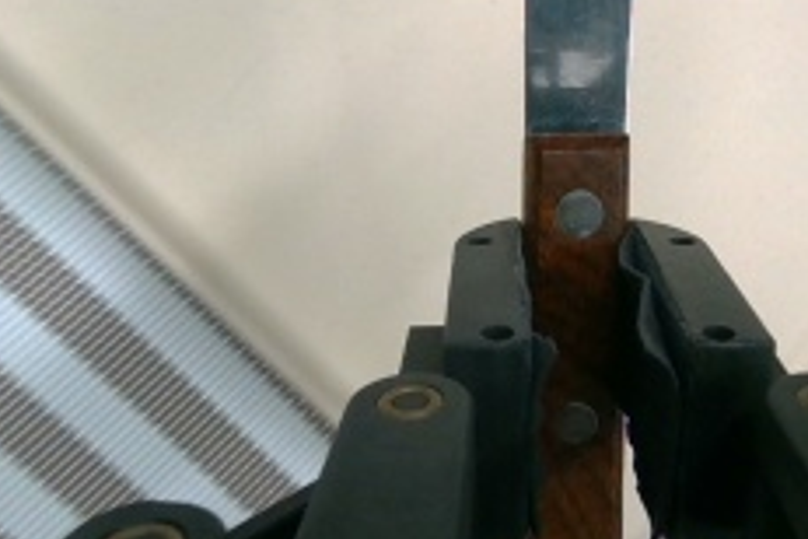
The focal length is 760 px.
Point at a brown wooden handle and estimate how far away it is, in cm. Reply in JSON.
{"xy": [575, 215], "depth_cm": 9.9}
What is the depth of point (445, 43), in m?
0.176
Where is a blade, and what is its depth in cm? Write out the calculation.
Location: (564, 47)
Endpoints: (526, 21), (627, 21)
Size in the image = 627 - 526 = 101 px
Real size: about 1.2 cm
Distance = focal length * real size / size in the image = 760 * 1.2 / 101 = 9.0 cm
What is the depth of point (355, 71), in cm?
16.9
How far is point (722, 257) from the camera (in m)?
0.201
